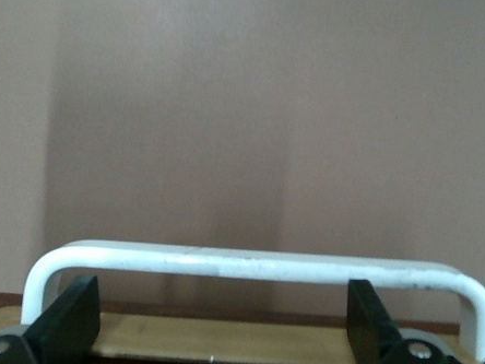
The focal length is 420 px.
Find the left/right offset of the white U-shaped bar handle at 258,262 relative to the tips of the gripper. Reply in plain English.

From here, 1.4 centimetres right.

